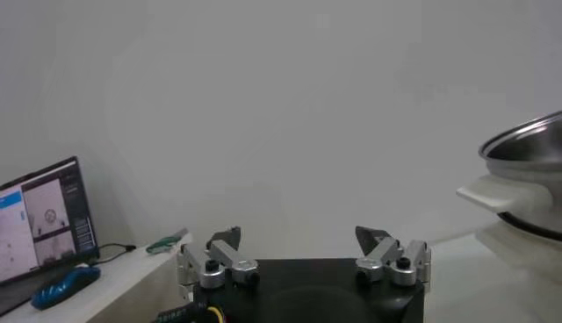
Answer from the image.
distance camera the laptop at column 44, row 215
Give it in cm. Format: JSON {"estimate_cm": 70}
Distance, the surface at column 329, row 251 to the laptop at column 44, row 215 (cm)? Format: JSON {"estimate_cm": 70}
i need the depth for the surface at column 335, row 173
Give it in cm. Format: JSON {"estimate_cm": 65}
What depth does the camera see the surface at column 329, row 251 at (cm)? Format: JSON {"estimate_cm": 67}
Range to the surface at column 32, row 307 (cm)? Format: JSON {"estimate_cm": 44}
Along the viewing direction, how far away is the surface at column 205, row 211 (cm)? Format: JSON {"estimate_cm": 72}
